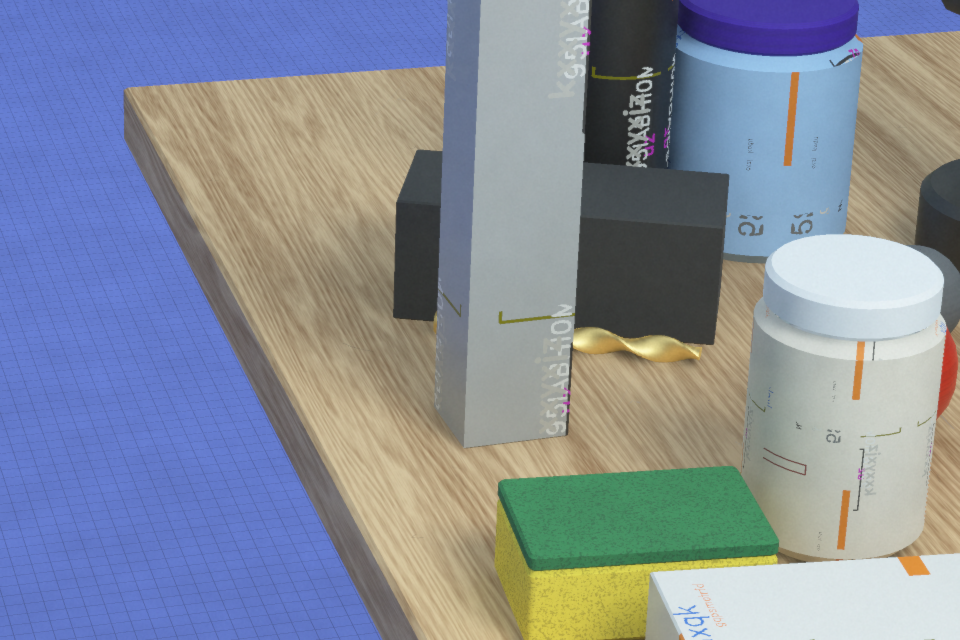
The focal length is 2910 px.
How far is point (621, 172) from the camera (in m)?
1.221
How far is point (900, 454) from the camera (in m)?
1.011
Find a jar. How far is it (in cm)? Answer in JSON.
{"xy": [769, 114], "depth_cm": 123.7}
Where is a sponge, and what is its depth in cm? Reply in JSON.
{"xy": [614, 543], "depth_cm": 96.7}
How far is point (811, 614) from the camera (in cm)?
92.4
